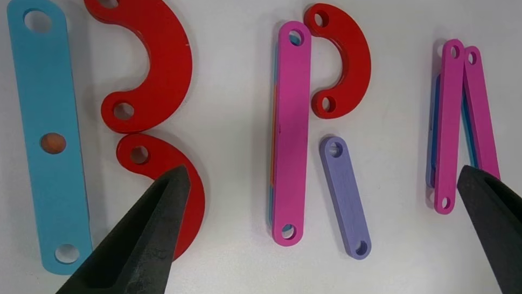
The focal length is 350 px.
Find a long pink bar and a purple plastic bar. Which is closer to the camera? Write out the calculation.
Long pink bar: at (452, 60), depth: about 25.5 cm
Purple plastic bar: at (335, 154), depth: about 22.9 cm
Comparison: 22.9 < 25.5
Closer: purple plastic bar
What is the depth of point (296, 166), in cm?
20.9
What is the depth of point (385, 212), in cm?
25.6
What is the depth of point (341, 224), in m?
0.23
